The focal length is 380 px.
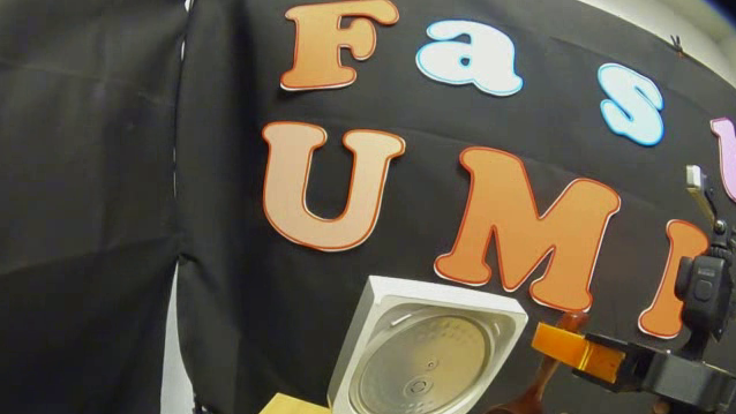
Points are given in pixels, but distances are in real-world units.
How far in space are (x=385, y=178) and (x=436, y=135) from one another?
15.4 cm

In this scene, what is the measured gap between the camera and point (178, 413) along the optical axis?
819 millimetres

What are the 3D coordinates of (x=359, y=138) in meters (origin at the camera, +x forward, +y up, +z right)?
(0.796, 0.169, -0.013)

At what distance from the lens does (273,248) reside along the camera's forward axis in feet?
2.79

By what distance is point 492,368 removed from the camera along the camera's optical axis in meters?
0.44

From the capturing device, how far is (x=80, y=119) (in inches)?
20.87

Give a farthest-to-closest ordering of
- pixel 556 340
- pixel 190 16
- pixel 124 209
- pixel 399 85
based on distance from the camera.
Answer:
pixel 190 16 > pixel 399 85 > pixel 124 209 > pixel 556 340

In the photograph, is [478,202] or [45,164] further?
[478,202]

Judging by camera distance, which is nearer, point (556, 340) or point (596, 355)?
point (596, 355)

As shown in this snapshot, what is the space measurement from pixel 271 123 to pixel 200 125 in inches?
7.63

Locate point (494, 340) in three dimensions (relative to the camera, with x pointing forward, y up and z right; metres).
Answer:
(0.434, -0.184, 0.173)

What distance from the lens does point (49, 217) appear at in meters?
0.46

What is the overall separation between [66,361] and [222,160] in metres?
0.65

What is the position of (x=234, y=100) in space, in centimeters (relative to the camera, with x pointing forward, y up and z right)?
(89.3, 33.1, -32.5)

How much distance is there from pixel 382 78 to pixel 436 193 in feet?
1.04

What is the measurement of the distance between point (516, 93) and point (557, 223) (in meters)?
0.33

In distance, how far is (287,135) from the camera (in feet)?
2.77

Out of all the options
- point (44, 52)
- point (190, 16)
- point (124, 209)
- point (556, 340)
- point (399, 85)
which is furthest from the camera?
point (190, 16)

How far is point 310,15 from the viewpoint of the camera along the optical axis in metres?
0.85

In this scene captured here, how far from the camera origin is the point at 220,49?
2.922 ft

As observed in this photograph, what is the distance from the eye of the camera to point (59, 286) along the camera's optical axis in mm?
464

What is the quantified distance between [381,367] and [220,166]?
0.70m
